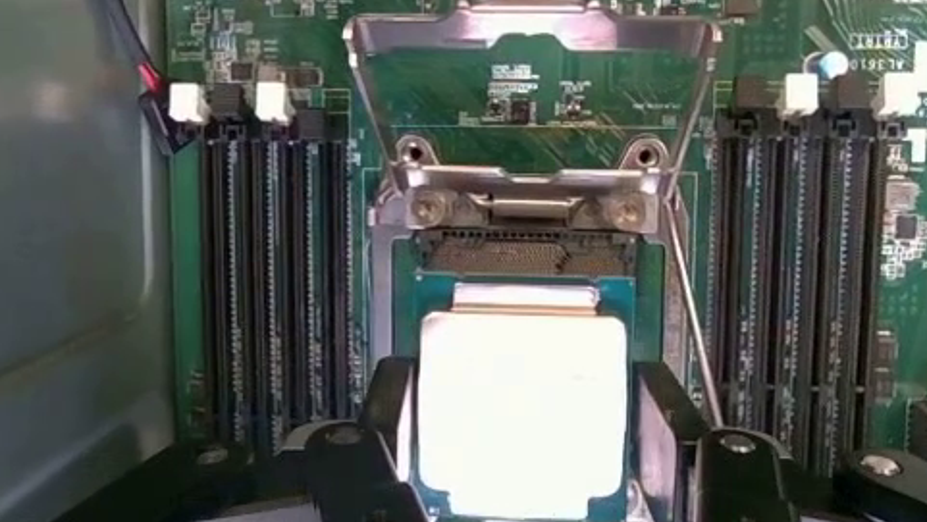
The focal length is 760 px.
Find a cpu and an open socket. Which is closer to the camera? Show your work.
Cpu: pixel (521, 411), depth ≈ 14.1 cm
Open socket: pixel (509, 255), depth ≈ 16.8 cm
Depths: 14.1 < 16.8
Answer: cpu
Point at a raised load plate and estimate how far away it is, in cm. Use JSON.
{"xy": [525, 12], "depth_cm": 12.1}
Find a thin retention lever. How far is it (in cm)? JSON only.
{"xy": [687, 305], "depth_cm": 18.1}
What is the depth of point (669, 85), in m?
0.180
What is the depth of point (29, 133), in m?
0.145
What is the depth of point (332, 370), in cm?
19.3
